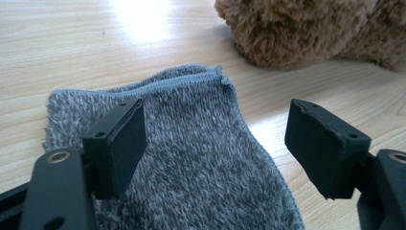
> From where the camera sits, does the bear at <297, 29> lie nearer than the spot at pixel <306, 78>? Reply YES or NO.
YES.
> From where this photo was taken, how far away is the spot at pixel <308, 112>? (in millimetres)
90 millimetres.
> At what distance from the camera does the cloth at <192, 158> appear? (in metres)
0.15 metres.
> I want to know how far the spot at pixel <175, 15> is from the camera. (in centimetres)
27 centimetres.
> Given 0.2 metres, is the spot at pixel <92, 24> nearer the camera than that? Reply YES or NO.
NO.
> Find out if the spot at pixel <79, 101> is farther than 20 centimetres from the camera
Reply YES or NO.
NO.
